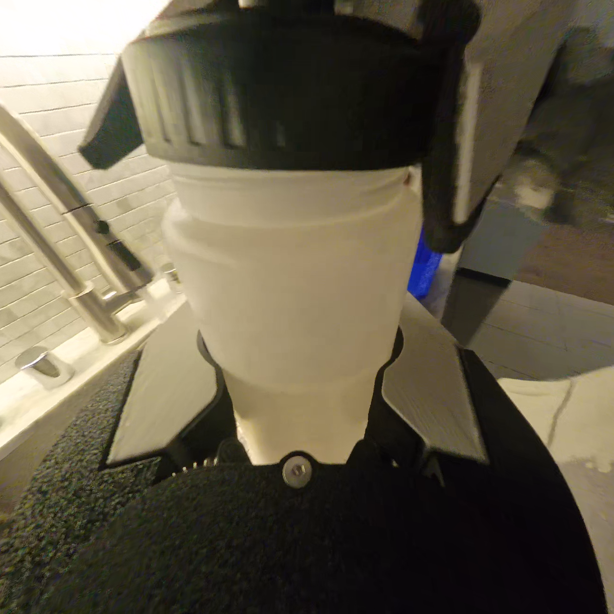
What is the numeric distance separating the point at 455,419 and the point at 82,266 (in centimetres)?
62.5

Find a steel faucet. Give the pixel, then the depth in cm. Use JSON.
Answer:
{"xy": [90, 232], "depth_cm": 23.6}

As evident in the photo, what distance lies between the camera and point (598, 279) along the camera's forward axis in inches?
76.20

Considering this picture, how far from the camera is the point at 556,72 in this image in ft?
0.393

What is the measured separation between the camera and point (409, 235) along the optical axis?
0.058 metres

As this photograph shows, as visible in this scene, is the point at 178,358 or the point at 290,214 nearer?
the point at 290,214

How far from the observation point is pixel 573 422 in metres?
0.215

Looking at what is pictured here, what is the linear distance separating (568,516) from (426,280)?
0.447 metres

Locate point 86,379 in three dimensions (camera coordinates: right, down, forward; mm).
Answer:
(-376, 123, 439)

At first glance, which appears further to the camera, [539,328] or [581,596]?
[539,328]

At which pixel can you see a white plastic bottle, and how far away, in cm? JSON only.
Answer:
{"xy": [292, 275], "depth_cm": 5.1}

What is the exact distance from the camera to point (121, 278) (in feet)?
0.834

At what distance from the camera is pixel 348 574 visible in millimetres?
40

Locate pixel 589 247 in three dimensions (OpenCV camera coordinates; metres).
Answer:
(2.461, -0.519, 2.241)

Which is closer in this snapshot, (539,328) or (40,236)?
(40,236)

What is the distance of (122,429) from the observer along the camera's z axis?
0.063 metres

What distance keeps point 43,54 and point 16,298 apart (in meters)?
0.357

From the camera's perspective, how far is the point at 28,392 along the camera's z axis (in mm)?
422

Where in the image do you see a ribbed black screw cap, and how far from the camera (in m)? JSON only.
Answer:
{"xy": [275, 99], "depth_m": 0.036}

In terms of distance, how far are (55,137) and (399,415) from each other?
59.4 centimetres
